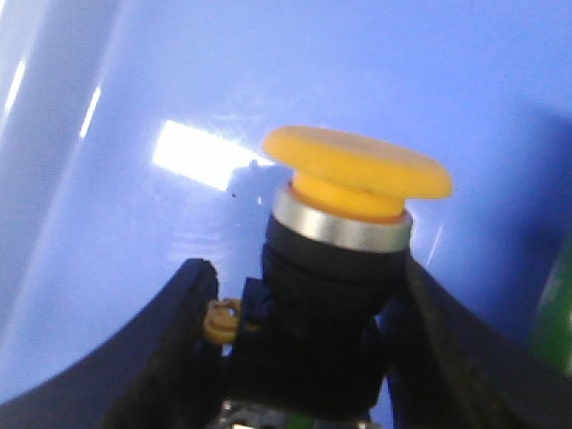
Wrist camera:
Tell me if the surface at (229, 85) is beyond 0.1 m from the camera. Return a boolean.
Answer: True
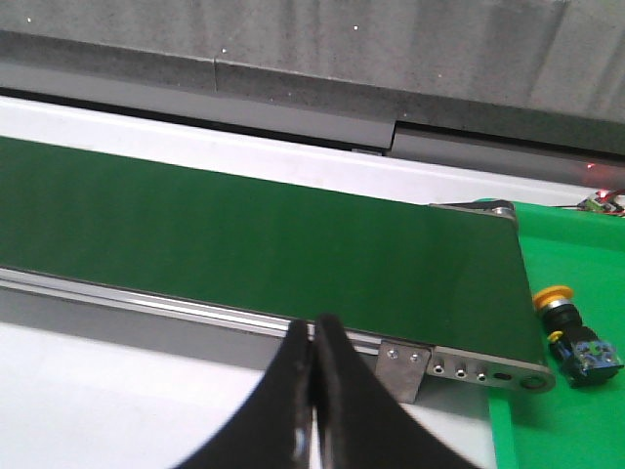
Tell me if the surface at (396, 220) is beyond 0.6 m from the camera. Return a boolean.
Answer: False
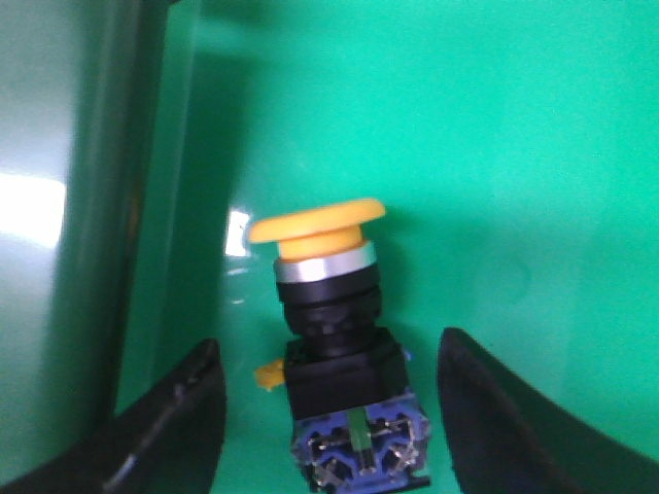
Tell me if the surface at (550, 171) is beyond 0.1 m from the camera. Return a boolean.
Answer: True
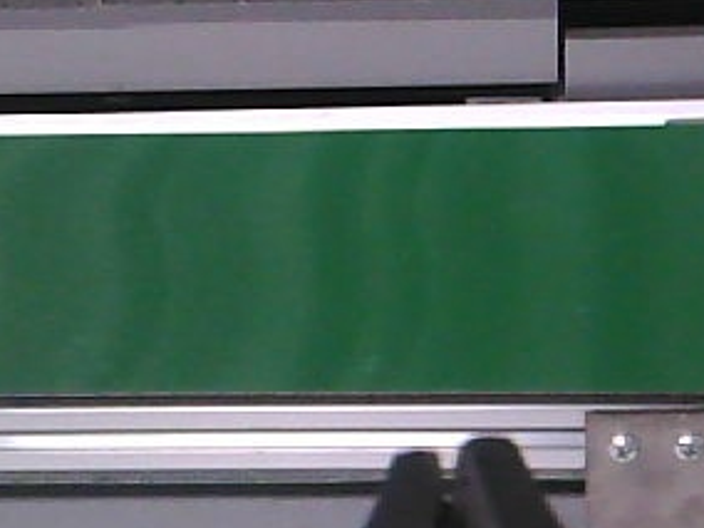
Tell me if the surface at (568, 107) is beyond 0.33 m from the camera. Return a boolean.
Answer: True
